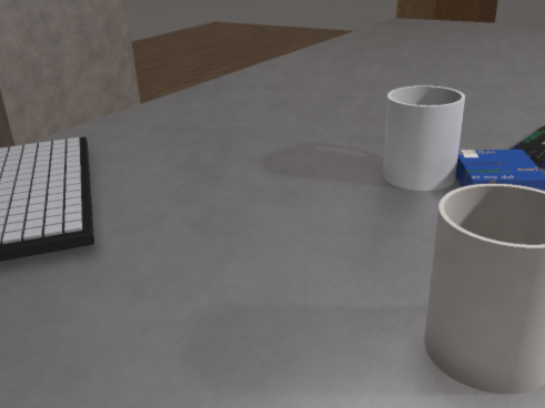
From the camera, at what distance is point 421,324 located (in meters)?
0.418

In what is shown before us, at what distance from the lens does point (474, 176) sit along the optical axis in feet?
1.911

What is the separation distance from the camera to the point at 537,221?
0.375 metres

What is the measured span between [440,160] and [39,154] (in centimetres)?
49.9

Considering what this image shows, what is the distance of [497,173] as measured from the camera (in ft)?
1.927

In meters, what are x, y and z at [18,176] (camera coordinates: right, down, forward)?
(-0.305, -0.033, 0.656)

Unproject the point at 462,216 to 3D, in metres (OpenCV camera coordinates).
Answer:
(0.128, 0.009, 0.385)

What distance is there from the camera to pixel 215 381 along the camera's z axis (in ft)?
1.216

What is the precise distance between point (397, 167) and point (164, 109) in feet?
1.533

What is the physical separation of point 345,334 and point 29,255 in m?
0.309

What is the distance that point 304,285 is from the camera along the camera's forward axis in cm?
46.7

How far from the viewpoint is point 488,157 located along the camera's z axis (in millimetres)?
625

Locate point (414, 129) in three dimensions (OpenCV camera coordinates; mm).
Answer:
(148, -79, 592)

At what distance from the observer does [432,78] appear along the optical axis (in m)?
1.042

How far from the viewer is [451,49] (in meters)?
1.253

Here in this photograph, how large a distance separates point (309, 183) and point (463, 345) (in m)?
0.325
